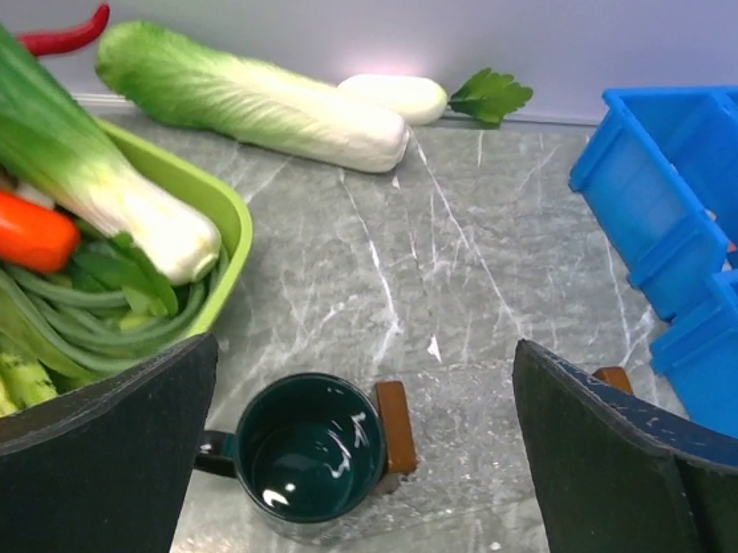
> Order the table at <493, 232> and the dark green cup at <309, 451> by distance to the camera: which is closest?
the dark green cup
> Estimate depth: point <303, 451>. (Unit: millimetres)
about 373 mm
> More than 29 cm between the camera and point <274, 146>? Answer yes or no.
yes
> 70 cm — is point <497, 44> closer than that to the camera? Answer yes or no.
yes
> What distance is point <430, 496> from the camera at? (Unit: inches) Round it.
about 15 in
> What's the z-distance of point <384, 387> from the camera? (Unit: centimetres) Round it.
about 34 cm
